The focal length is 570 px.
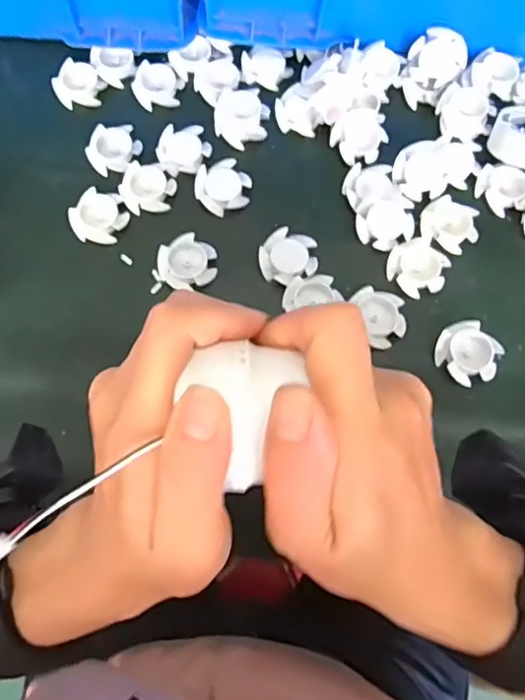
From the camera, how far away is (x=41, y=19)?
1.366 ft

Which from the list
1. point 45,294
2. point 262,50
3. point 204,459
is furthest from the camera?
point 262,50

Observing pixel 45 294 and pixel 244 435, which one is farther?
pixel 45 294

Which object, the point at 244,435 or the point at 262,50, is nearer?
the point at 244,435

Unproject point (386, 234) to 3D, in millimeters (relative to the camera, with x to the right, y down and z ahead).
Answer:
(87, -84, 406)

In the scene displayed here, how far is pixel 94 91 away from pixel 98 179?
0.258 ft

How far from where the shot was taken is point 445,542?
0.742ft

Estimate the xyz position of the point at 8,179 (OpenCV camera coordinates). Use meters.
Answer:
(-0.195, -0.131, 0.415)

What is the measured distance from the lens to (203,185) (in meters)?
0.411

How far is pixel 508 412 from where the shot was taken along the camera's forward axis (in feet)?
1.266

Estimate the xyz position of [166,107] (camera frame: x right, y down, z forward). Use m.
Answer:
(-0.077, -0.195, 0.436)

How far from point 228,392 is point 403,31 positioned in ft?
1.211

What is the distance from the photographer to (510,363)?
1.303 feet

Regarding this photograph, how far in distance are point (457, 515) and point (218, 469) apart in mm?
111

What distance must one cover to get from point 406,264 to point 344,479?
24.9cm

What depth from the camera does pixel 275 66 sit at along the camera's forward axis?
440 mm

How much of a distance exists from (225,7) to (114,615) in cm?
40.5

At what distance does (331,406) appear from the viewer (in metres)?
0.188

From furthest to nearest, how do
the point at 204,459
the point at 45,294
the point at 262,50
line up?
the point at 262,50, the point at 45,294, the point at 204,459

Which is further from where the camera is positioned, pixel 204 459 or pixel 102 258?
pixel 102 258

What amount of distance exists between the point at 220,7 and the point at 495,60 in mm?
216

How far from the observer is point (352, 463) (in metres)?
0.187

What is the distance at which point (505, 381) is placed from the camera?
15.48 inches
